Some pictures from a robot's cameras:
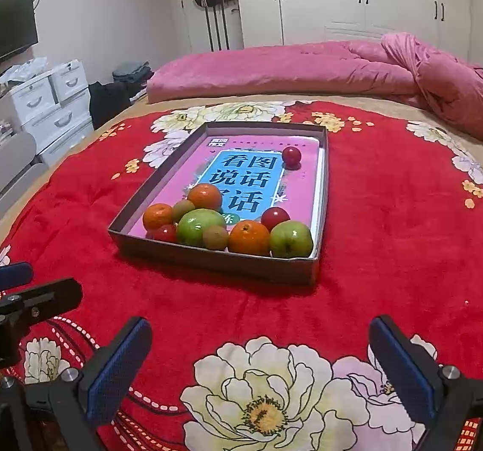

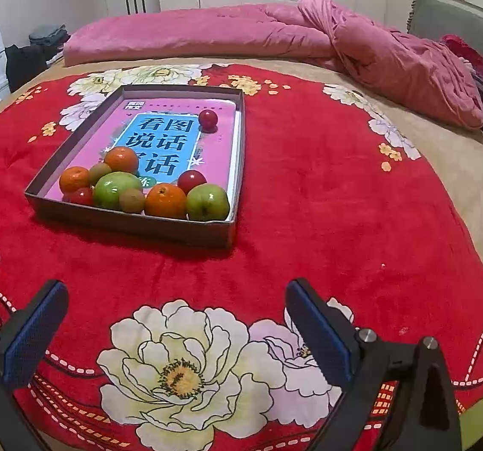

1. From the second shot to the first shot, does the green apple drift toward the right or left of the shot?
right
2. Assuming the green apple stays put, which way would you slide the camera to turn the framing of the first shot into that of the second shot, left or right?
right
